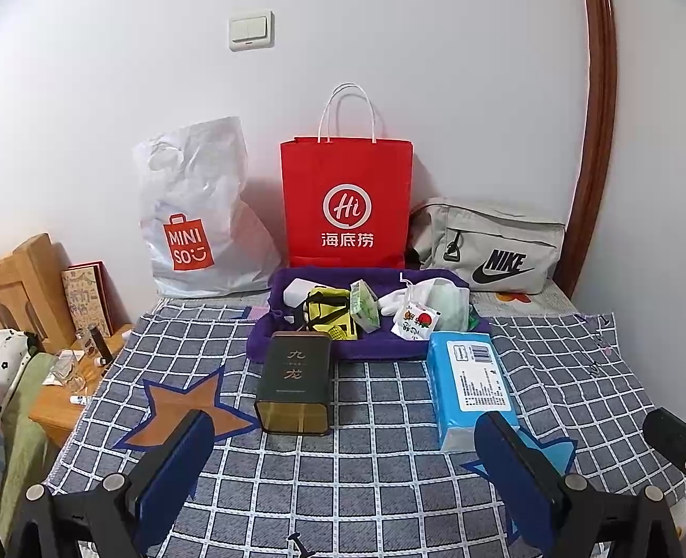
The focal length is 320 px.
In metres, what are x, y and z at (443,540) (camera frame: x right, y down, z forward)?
(0.100, 0.251, 0.229)

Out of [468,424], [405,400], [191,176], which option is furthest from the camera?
[191,176]

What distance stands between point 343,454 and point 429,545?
0.465 feet

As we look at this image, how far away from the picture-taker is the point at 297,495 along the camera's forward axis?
0.274 m

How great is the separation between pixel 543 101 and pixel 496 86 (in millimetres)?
129

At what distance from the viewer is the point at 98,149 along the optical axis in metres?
0.575

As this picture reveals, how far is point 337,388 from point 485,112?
2.077 feet

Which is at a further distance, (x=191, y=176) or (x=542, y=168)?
(x=542, y=168)

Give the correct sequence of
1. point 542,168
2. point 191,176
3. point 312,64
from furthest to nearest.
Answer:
point 542,168 > point 312,64 > point 191,176

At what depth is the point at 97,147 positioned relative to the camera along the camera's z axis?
57.3cm

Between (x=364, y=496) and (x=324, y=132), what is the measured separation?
0.627 metres

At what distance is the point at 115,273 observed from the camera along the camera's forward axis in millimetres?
738

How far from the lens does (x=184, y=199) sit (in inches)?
18.33

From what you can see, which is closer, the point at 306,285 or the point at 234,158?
the point at 234,158

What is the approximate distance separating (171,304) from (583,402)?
2.385 feet

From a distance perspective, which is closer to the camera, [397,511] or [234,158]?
[397,511]

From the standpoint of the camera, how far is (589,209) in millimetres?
647

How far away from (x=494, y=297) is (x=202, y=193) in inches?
22.79

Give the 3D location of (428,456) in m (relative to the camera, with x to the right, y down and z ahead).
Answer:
(0.099, 0.199, 0.318)

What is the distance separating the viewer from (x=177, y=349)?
1.523 ft

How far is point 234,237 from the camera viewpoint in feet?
1.682

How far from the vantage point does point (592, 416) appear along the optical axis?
0.340 m

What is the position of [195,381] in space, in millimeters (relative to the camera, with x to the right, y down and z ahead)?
(-210, 140, 407)
